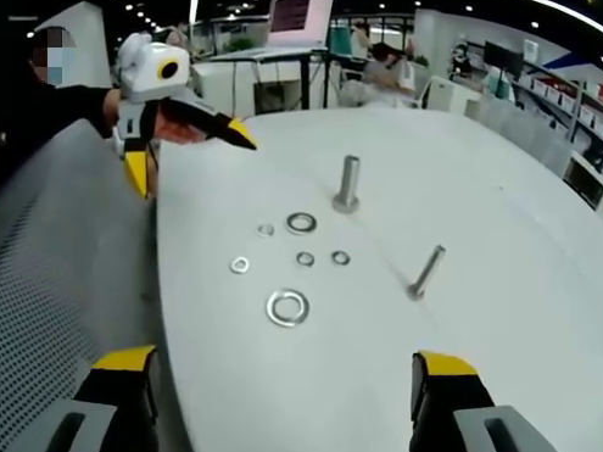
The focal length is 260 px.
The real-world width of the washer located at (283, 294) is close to 1.4 inches.
